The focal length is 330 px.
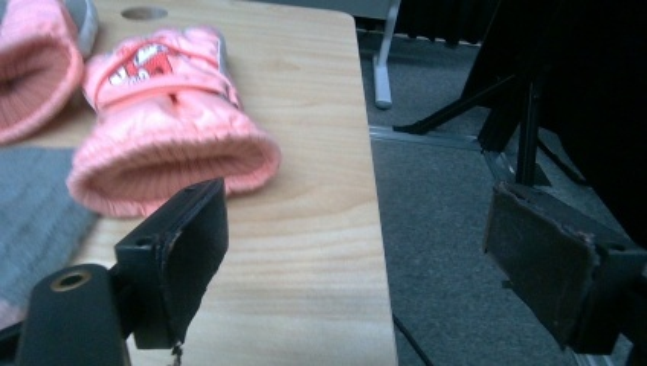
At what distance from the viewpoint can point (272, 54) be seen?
1.101ft

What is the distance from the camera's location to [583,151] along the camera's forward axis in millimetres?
1027

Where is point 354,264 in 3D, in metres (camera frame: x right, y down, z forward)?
(0.017, 0.041, 0.169)

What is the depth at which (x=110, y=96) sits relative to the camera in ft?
0.561

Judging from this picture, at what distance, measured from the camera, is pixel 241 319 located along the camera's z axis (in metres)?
0.144

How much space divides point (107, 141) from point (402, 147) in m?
1.150

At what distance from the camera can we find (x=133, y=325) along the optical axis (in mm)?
64

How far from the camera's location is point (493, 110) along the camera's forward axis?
1182mm

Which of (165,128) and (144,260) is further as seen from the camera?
(165,128)

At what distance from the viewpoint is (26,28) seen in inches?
8.86

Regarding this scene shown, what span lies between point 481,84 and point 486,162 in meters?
0.282

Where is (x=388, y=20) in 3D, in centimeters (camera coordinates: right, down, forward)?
(29.8, -73.6, 148.5)

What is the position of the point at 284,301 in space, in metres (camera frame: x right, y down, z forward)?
(-0.017, 0.054, 0.152)

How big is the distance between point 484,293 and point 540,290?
0.868 meters

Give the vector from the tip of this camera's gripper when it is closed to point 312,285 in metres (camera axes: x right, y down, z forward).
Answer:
(-0.014, 0.041, 0.046)

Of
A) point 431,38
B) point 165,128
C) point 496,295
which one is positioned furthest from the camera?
point 431,38

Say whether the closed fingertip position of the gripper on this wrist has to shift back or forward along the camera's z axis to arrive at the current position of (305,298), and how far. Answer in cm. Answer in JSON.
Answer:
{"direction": "forward", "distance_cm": 4.1}

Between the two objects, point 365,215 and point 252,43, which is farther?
point 252,43

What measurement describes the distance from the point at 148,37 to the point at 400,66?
1.657 meters

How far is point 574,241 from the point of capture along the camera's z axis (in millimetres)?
66

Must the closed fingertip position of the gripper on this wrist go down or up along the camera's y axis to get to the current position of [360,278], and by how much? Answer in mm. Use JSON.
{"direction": "down", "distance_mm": 38}

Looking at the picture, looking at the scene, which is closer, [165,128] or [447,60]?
[165,128]

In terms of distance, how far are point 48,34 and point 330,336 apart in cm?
24.1

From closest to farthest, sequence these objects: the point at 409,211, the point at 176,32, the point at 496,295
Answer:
1. the point at 176,32
2. the point at 496,295
3. the point at 409,211

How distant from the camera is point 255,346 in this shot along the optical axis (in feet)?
0.448

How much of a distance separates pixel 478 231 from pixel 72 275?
3.433ft

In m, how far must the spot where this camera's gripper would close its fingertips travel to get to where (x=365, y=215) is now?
0.083
